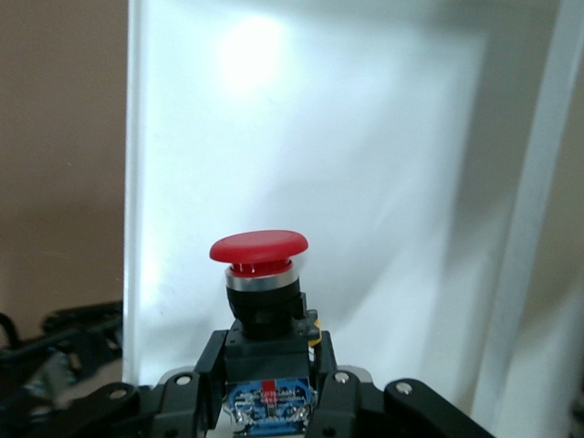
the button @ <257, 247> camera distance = 13.3 cm
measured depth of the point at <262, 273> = 13.4 cm
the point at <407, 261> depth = 21.2 cm
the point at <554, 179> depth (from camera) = 18.4 cm
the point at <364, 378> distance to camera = 12.2 cm
